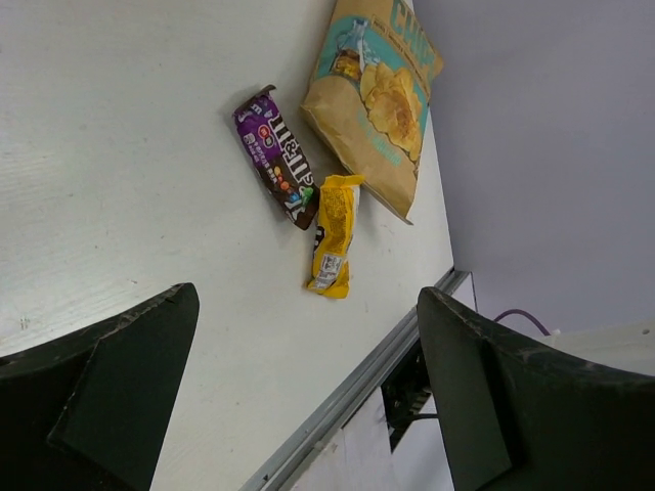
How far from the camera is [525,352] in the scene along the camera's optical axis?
0.274ft

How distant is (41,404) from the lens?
0.068 meters

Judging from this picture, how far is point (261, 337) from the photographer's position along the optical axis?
0.359m

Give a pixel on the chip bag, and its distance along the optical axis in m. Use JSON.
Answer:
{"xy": [374, 97], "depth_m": 0.414}

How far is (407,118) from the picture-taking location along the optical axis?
45.0cm

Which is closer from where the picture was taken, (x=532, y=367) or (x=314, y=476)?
(x=532, y=367)

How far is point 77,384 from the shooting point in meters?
0.078

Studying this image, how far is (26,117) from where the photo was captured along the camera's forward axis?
0.220m

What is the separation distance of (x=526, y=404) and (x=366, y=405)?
0.456 metres

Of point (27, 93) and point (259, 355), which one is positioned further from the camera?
point (259, 355)

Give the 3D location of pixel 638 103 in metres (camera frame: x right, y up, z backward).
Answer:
(0.462, 0.212, -0.578)

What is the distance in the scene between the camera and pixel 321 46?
442 millimetres

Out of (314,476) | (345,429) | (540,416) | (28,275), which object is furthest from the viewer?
(345,429)

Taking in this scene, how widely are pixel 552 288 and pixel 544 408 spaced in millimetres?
773

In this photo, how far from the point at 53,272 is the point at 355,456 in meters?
0.390

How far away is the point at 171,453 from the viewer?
28.6 cm

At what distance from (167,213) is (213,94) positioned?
107 millimetres

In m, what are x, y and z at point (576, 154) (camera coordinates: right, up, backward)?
(0.412, 0.152, -0.638)
